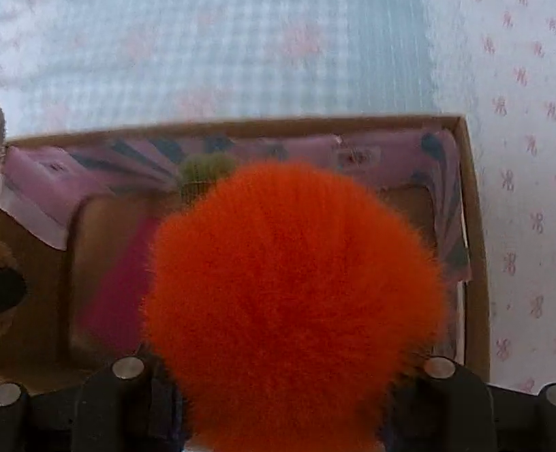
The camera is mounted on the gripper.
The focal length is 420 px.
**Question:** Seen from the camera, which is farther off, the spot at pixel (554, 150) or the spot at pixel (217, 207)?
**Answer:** The spot at pixel (554, 150).

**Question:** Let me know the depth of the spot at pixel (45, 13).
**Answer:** 16.2 in.

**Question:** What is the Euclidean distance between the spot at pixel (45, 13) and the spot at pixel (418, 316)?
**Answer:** 21.1 in.

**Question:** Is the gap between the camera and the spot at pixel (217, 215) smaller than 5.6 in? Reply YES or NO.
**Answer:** YES.

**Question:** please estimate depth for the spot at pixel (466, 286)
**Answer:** 7.2 in.

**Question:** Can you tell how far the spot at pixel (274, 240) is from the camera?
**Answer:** 3.4 in.

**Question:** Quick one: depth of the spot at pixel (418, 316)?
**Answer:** 3.2 in.

